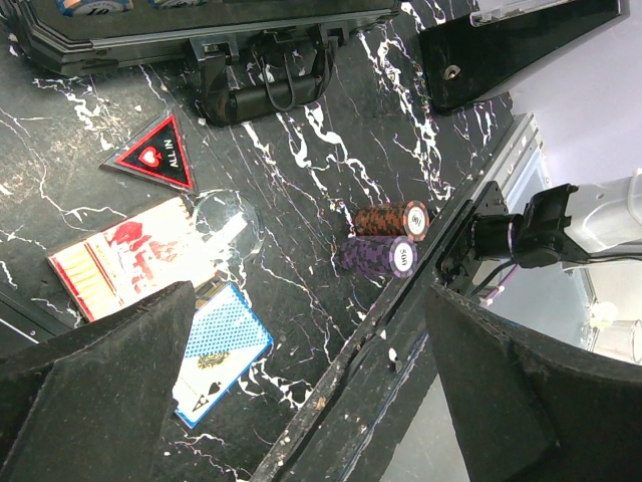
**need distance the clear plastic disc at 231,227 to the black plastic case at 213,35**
about 0.143 m

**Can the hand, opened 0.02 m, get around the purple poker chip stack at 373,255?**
nope

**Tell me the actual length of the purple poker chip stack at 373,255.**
about 0.076 m

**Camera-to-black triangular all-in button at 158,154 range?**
about 0.287 m

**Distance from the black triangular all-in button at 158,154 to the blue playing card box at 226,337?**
about 0.147 m

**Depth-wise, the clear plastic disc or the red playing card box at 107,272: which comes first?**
the red playing card box

